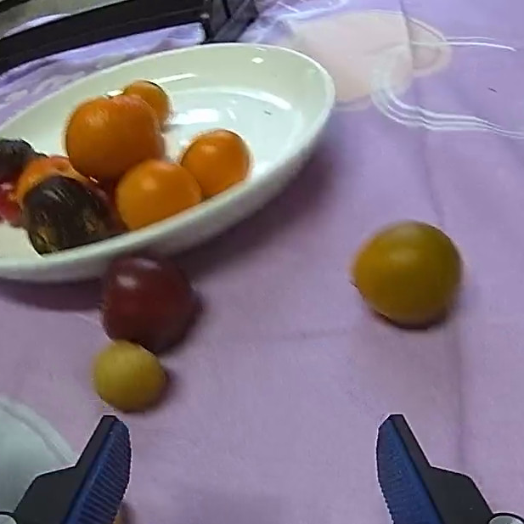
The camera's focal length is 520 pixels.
Side to side, the width of the orange-yellow fruit at (x=408, y=272) is about 4.1 cm.
A straight line from the dark red fruit at (x=149, y=301) to the small yellow fruit at (x=130, y=375) would be 3.0 cm long.
